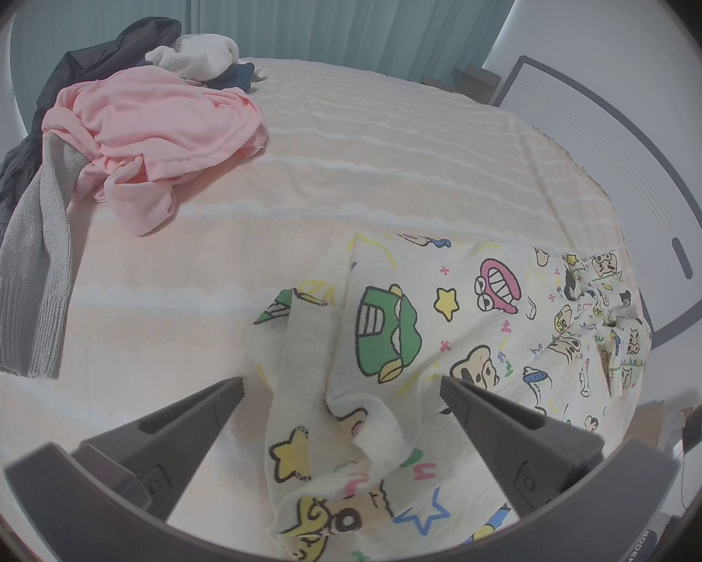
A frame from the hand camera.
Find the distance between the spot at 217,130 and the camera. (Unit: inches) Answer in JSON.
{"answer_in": 5.5}

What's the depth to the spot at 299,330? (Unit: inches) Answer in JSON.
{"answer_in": 3.1}

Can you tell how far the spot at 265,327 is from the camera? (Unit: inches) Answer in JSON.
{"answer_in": 3.2}

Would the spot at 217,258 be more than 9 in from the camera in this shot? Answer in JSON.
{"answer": false}

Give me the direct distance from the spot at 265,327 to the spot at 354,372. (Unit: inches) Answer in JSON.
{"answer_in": 1.6}

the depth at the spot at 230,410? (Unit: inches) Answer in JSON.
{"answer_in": 3.0}

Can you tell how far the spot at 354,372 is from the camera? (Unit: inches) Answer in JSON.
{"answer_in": 3.3}

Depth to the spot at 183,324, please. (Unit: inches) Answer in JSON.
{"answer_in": 3.9}

